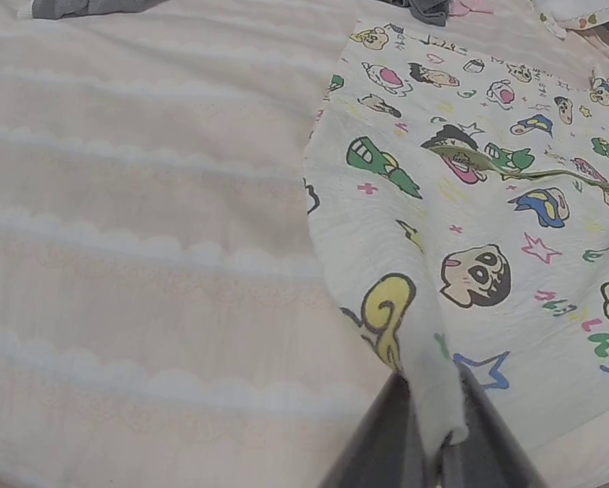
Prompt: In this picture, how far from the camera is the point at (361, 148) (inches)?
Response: 10.2 inches

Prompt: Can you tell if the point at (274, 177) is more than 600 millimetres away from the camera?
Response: no

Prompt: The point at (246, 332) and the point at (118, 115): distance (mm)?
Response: 220 millimetres

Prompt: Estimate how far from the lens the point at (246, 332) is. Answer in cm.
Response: 21.0 centimetres

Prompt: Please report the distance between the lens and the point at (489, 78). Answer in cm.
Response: 34.4 centimetres

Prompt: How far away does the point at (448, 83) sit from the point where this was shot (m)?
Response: 0.326 metres

